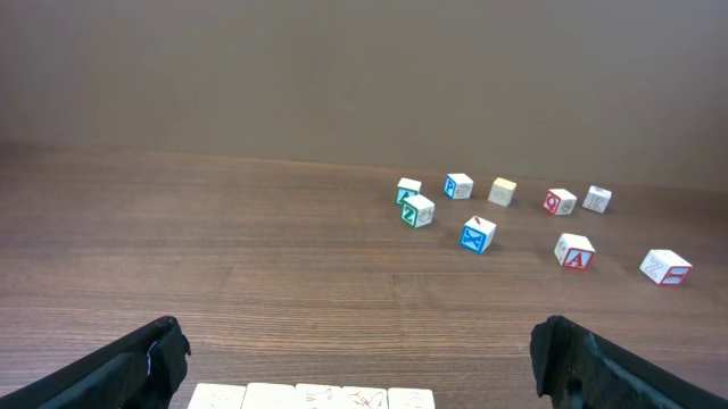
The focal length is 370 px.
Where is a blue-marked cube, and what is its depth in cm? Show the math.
Location: (478, 234)
Edge pixels: (470, 249), (483, 220)
Apparent size = √((483 - 470)² + (249 - 220)²) = 32 px
Real size ≈ 3.8 cm
Depth = focal length × real size / apparent size = 370 × 3.8 / 32 = 43.9 cm
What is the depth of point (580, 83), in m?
0.58
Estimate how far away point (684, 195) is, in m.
0.68
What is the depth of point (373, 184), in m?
0.57
